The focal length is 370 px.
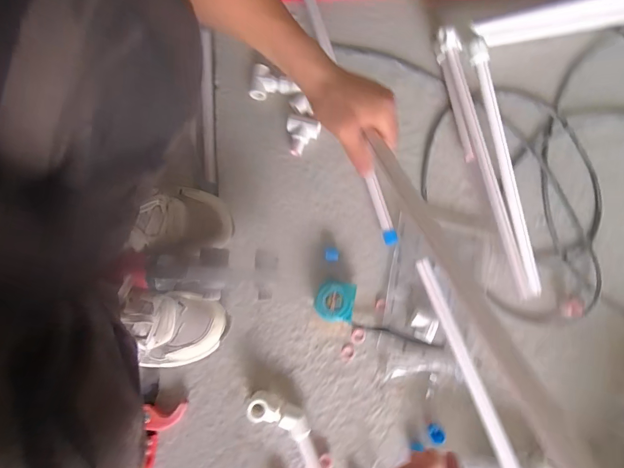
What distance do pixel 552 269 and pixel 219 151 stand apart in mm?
606

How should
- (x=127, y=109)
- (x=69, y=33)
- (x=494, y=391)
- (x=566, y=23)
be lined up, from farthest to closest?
(x=566, y=23) > (x=494, y=391) > (x=127, y=109) > (x=69, y=33)

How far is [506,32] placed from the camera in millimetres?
635

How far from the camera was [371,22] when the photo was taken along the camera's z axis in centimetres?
69.3

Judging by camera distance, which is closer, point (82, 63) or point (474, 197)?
point (82, 63)

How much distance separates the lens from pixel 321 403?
0.575 m

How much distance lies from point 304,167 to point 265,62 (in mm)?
197

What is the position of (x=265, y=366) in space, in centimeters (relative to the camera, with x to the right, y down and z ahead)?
(-7.2, 20.9, 59.0)

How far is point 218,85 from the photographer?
685mm

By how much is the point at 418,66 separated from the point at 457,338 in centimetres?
49.0

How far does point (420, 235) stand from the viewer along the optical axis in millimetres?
596

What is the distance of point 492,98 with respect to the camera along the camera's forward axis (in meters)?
0.550

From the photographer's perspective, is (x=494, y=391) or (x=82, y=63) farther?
(x=494, y=391)

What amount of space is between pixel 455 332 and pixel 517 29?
21.44 inches

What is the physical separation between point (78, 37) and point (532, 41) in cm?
74.7

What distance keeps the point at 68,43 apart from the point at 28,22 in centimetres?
1.6

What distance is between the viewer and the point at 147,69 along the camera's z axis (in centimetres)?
22.4

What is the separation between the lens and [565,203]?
60.7cm

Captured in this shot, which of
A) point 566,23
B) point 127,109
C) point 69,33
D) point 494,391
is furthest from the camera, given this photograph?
point 566,23

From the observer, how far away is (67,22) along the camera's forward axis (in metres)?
0.190

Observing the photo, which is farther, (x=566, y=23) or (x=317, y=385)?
(x=566, y=23)

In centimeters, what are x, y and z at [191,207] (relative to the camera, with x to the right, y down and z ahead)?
(-18.5, -4.1, 59.0)

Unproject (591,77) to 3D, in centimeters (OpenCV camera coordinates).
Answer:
(52.8, -29.4, 65.7)
